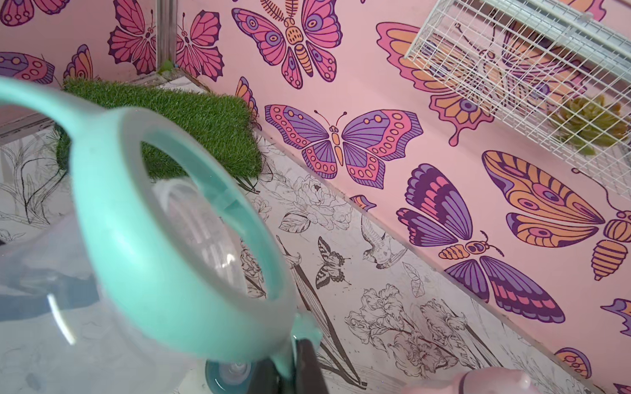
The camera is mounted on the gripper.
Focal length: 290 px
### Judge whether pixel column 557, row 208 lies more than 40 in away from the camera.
No

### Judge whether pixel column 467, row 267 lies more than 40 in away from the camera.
No

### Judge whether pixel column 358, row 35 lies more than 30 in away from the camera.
No

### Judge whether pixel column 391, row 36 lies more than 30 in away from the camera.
No

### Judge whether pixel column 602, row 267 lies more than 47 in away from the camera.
No

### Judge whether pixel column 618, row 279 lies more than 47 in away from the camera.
No

